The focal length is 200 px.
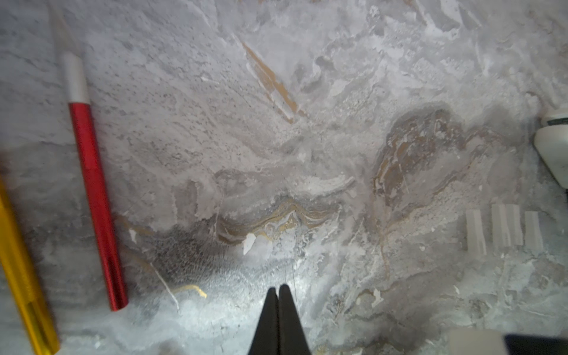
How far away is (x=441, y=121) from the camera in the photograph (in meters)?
0.177

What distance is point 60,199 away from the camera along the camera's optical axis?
94mm

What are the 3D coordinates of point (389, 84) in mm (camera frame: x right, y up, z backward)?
(87, 71, -156)

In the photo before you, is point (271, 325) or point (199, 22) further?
point (199, 22)

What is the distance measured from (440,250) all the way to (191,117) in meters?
0.231

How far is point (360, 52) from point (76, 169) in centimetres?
18.5

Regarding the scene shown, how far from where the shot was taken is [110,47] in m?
0.097

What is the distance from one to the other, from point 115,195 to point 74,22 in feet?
0.254

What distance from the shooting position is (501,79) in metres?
0.203

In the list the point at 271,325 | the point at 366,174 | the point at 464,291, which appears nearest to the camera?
the point at 271,325

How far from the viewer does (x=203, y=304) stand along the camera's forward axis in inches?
4.61

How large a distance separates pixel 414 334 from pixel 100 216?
9.80 inches

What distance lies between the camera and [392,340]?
6.65 inches

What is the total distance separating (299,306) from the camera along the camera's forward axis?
138 mm

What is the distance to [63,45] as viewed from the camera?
92 mm

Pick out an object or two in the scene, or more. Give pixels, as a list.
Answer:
- yellow knife [21, 261]

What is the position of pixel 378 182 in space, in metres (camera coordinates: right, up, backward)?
(0.078, 0.000, -0.156)
